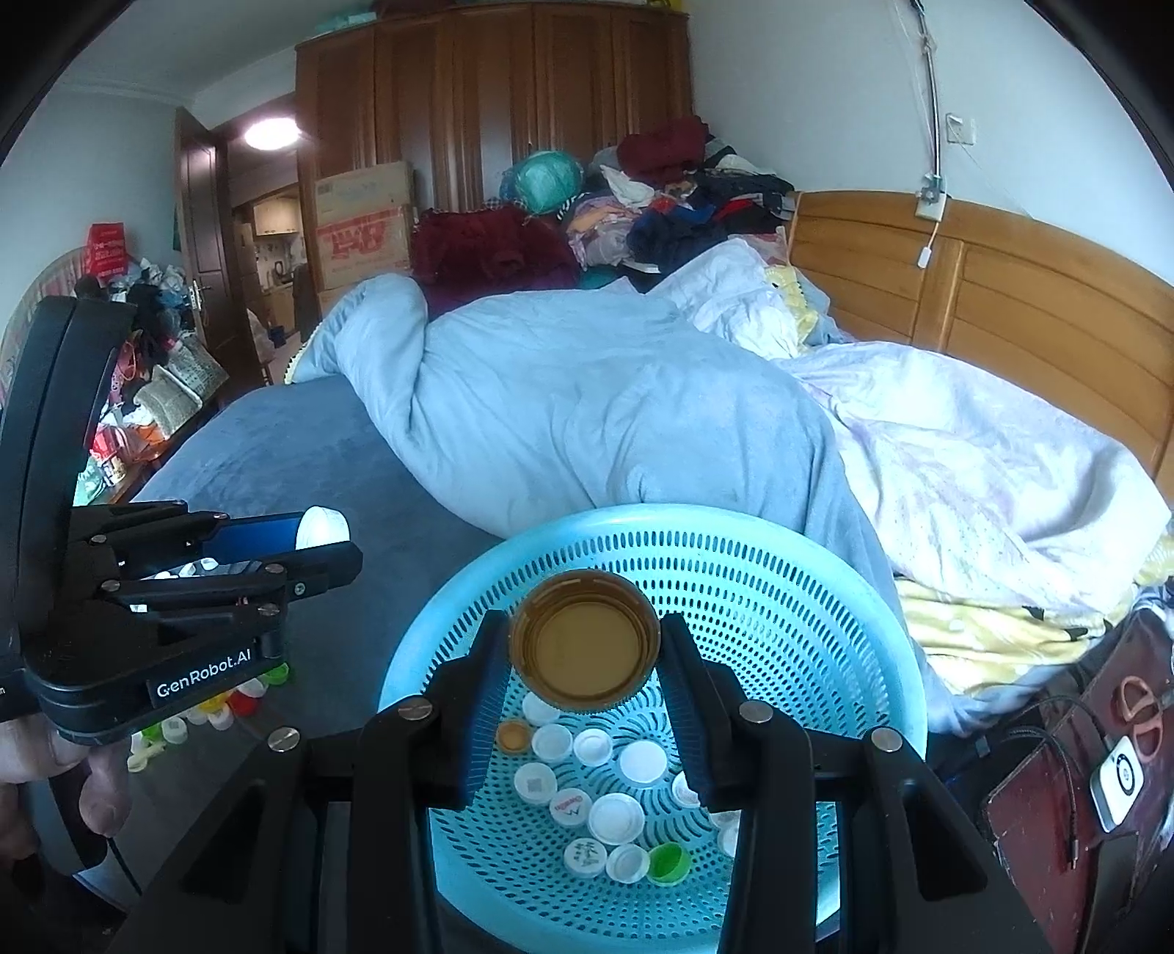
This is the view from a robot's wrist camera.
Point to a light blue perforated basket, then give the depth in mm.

(866,587), 289 millimeters

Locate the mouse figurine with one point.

Not in the image.

